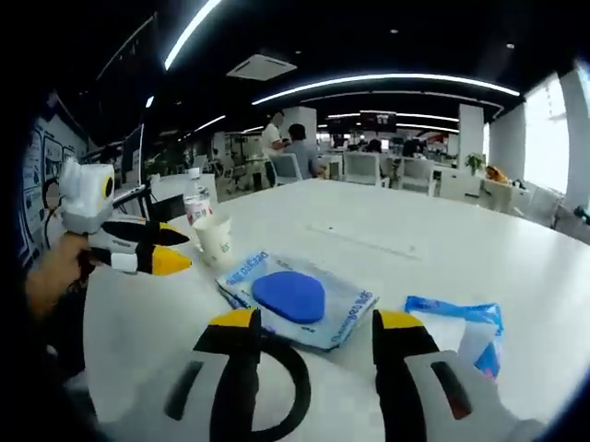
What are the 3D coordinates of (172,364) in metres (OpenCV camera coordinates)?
(-0.161, 0.163, 0.138)

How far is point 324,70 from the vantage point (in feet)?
10.83

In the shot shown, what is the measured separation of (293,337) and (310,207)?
494 mm

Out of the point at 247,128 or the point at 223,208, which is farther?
the point at 247,128

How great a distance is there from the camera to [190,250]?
39.4 cm

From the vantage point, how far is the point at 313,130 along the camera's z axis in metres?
5.14

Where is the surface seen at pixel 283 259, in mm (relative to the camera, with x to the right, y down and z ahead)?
(-46, 58, 324)

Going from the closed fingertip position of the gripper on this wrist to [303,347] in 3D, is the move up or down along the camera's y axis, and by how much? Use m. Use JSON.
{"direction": "down", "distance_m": 0.082}

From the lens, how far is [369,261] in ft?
1.12

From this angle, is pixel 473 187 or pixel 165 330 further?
pixel 473 187

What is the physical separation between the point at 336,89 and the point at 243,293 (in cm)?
542.0

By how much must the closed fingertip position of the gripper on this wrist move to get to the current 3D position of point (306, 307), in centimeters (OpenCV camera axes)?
(-1.7, 4.6, 9.7)

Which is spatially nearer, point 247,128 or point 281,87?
point 281,87

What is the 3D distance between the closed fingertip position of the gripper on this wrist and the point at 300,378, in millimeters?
97

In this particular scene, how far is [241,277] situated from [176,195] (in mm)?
1885

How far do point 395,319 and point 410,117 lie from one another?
5.82 m

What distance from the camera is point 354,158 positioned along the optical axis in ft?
8.00

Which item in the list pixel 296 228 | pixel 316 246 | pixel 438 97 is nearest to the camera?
pixel 316 246

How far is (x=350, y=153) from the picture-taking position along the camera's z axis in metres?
2.43

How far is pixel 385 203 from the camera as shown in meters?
0.67

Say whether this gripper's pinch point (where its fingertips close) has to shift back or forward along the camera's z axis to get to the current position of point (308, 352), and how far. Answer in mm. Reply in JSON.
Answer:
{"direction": "forward", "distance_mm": 53}

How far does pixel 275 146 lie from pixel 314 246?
93.97 inches

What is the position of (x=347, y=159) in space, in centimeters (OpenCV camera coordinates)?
(48.7, -87.8, 250.7)

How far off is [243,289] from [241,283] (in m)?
0.02

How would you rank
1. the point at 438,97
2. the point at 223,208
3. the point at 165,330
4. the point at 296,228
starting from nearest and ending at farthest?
the point at 165,330, the point at 296,228, the point at 223,208, the point at 438,97

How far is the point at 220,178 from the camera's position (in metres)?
4.58

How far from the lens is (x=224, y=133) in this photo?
5.19 meters
